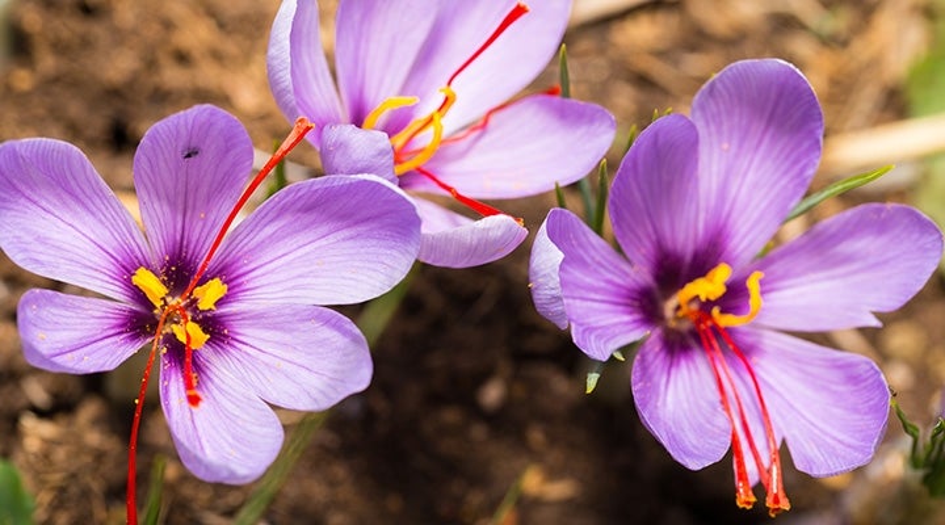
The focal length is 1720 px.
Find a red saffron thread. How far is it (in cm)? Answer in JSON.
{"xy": [739, 466], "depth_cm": 26.9}
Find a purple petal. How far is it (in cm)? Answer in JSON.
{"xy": [524, 150], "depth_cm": 29.0}
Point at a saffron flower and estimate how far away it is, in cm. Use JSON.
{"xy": [735, 284], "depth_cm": 29.2}
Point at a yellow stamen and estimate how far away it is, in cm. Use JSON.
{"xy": [717, 292], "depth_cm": 28.3}
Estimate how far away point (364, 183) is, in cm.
25.1
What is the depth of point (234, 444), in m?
0.248
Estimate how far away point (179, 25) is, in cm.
38.1
